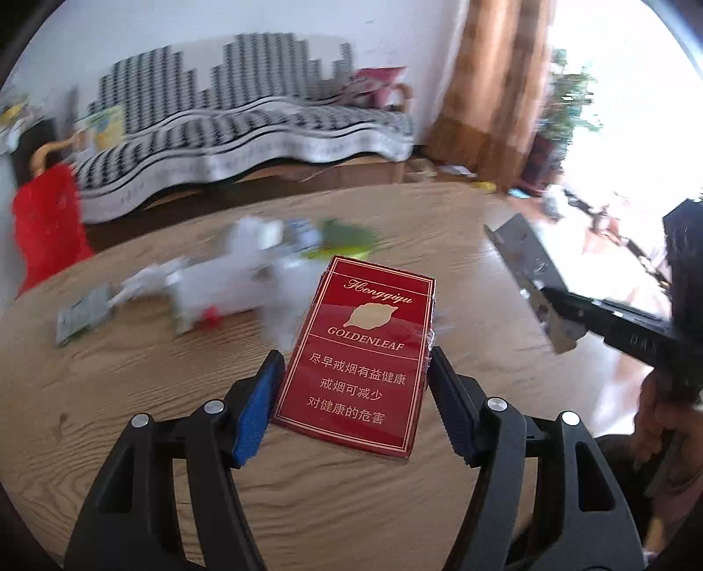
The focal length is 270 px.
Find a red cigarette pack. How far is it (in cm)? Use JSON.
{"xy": [352, 387], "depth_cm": 9.8}
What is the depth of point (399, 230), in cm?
39.5
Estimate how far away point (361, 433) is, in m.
0.086
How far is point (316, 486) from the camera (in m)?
0.153
